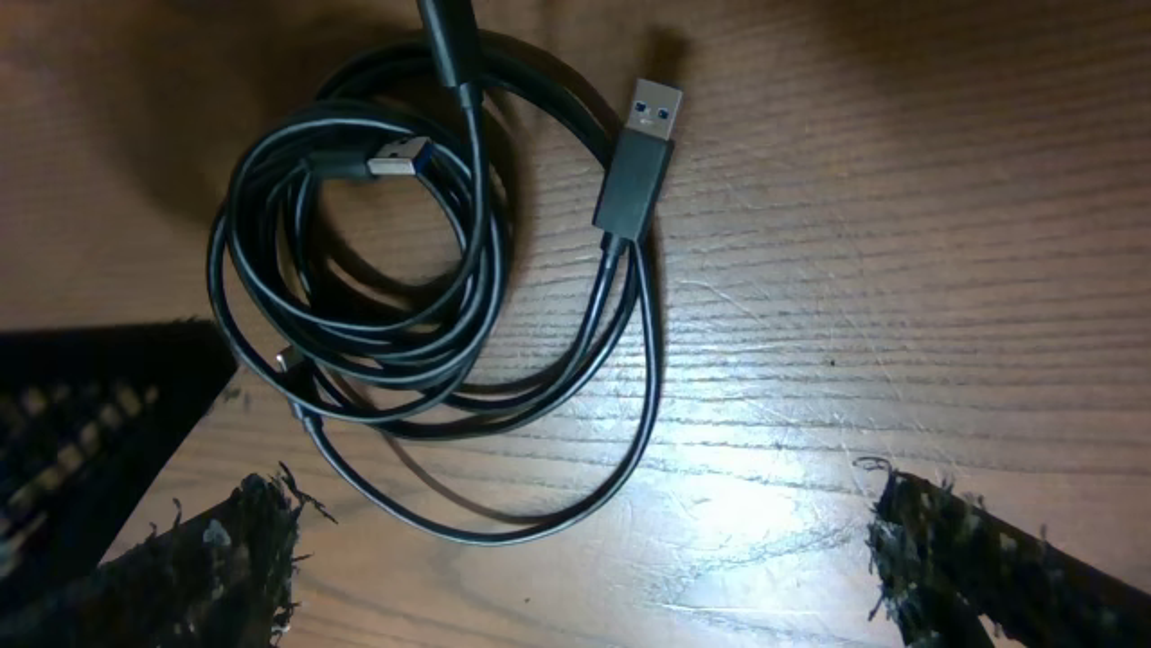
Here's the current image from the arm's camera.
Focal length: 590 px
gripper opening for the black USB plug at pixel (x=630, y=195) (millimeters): 13
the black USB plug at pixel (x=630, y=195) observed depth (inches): 6
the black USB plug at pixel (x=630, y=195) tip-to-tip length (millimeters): 39
